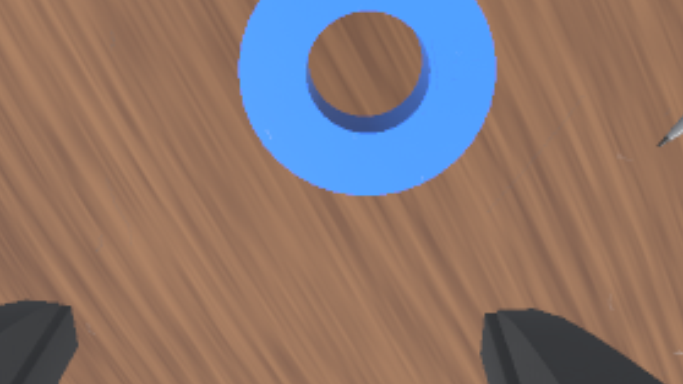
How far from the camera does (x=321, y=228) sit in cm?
22.4

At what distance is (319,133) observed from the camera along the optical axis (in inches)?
7.64

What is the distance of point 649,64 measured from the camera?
207mm

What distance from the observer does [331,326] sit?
0.23 m
